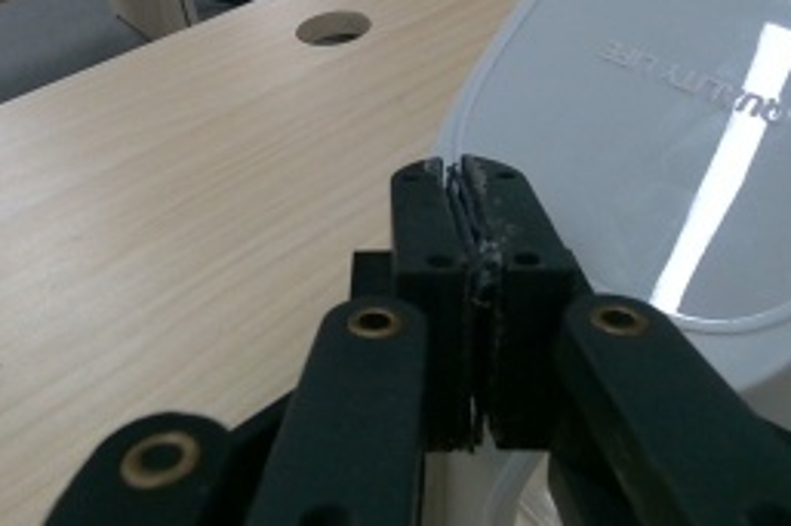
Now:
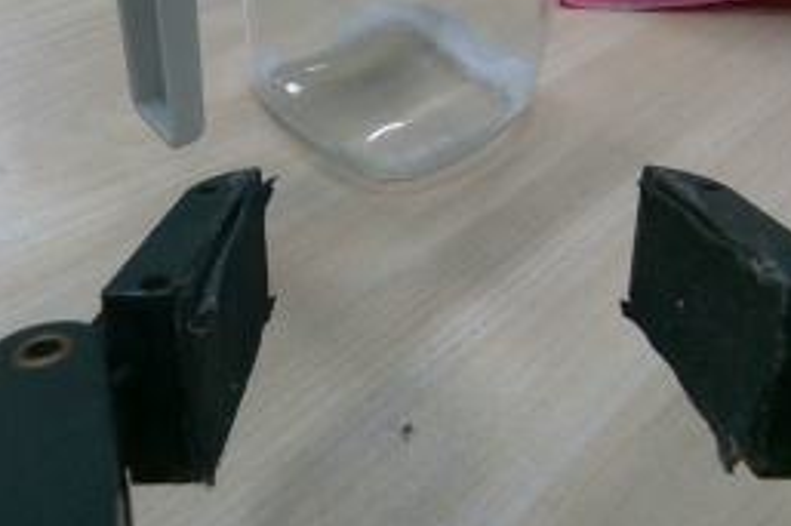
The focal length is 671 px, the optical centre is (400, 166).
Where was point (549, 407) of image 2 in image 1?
out of view
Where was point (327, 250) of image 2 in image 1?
out of view
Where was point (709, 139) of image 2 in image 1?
out of view
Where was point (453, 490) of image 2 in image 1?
out of view
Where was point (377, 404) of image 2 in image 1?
out of view
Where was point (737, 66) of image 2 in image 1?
out of view
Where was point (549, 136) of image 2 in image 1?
out of view
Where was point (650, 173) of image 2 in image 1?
on the gripper
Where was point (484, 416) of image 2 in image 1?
out of view
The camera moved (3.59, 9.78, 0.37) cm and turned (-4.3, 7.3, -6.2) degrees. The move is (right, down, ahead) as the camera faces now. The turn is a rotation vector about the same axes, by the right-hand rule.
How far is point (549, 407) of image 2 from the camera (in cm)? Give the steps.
In image 1: out of view, so can't triangulate
Depth by eye ≈ 13.4 cm
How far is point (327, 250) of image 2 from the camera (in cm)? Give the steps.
In image 1: out of view, so can't triangulate
Depth by eye ≈ 16.0 cm
